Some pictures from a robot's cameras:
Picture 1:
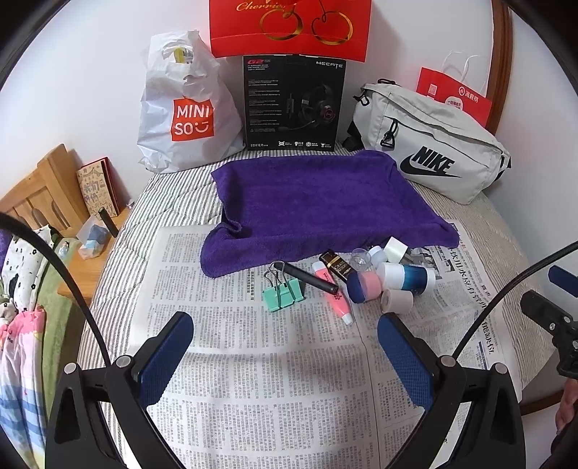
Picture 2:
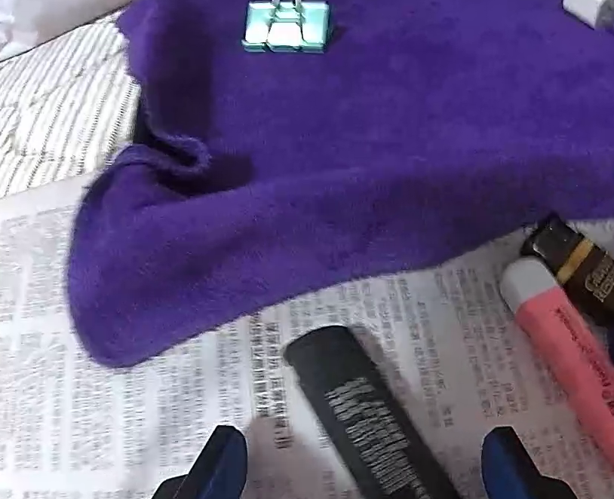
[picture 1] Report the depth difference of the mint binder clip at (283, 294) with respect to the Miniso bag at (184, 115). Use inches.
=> -3.3 inches.
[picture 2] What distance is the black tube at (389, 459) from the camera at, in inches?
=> 4.2 inches.
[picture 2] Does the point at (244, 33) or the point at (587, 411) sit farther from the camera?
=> The point at (244, 33).
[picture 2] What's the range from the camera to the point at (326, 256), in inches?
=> 5.5 inches.
